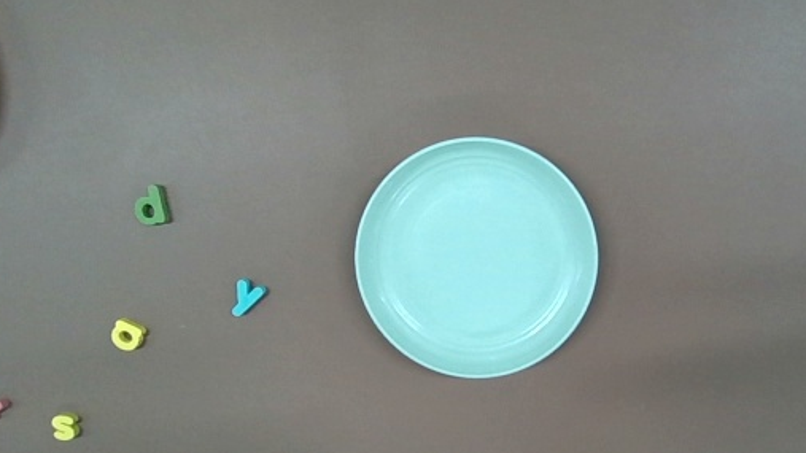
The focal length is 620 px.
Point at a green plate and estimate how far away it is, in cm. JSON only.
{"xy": [476, 258], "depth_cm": 52.4}
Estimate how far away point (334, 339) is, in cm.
54.5
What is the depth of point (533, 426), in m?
0.561
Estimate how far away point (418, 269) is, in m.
0.526
